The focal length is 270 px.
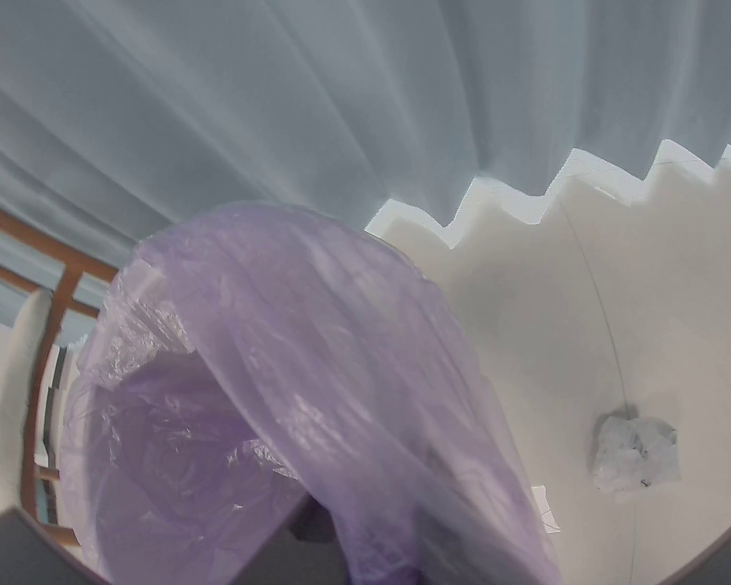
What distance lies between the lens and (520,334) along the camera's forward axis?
0.35 metres

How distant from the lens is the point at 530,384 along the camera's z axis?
0.32 m

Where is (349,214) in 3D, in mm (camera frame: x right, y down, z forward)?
(-29, -143, 483)

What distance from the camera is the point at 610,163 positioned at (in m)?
0.34

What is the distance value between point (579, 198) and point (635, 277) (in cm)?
16.9

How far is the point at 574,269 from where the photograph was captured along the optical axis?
339 millimetres

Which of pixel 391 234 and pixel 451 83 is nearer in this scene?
pixel 451 83

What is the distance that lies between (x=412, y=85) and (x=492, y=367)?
0.37 m

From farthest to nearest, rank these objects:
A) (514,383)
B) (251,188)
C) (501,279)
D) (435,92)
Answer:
(251,188), (501,279), (514,383), (435,92)

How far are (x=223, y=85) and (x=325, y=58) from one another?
0.12 meters

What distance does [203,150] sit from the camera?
39.4 cm

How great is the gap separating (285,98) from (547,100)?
1.071 feet

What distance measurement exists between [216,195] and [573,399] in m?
0.65

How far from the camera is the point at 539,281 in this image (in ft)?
1.18

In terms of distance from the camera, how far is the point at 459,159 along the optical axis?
35.7 centimetres

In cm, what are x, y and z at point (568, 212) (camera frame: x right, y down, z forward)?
(34.2, -14.0, 37.2)

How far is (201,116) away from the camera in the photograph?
1.089 feet

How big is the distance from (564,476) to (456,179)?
0.45 metres

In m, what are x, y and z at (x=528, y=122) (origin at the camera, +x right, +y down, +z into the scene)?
(0.209, -0.227, 0.281)

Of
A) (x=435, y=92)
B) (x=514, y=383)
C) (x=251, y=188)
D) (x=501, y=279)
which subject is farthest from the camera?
(x=251, y=188)

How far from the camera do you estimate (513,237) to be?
404 mm

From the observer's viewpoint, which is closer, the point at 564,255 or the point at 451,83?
the point at 451,83

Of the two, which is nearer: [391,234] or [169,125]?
[169,125]
